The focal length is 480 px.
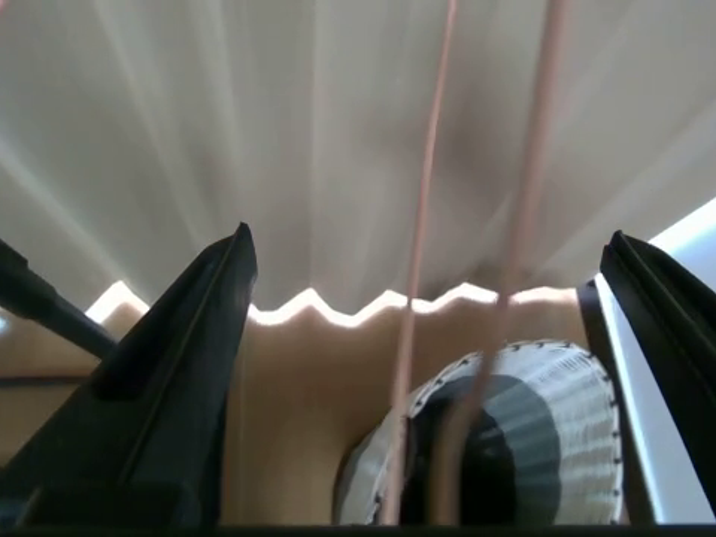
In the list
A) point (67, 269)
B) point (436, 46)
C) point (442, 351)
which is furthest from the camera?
point (442, 351)

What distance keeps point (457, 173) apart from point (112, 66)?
39.4 centimetres

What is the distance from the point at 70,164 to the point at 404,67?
383 mm

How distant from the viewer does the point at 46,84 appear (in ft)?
1.48

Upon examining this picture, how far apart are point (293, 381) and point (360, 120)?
67.6cm

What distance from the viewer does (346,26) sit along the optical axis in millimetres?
400

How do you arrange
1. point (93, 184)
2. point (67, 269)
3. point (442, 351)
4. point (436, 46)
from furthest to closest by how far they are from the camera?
point (442, 351) > point (67, 269) > point (93, 184) > point (436, 46)

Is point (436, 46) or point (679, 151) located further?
point (679, 151)

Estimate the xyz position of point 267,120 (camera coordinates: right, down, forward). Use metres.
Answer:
(-0.091, -0.152, 0.502)

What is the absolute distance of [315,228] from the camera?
74.0 centimetres

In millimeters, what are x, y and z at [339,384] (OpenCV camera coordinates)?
(-37, 250, 1044)

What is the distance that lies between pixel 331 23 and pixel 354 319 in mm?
769

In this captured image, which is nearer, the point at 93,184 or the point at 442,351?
the point at 93,184

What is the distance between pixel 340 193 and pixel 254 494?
2.139 feet

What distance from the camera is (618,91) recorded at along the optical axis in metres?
0.50

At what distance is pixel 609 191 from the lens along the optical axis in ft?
2.33

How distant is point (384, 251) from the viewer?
0.83m

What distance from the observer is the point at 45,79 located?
1.463 feet

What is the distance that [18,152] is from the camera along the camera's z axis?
524mm

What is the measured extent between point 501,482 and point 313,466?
37.3 centimetres

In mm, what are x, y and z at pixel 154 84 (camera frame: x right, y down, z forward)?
(-186, -170, 457)

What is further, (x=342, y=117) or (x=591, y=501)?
(x=591, y=501)

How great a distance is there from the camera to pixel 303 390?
1.03m
